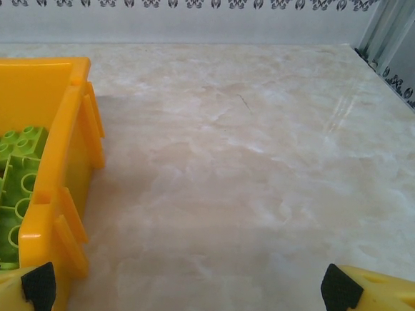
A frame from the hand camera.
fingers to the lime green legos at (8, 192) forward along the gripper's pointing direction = 8.0 cm.
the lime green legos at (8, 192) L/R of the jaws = Left.
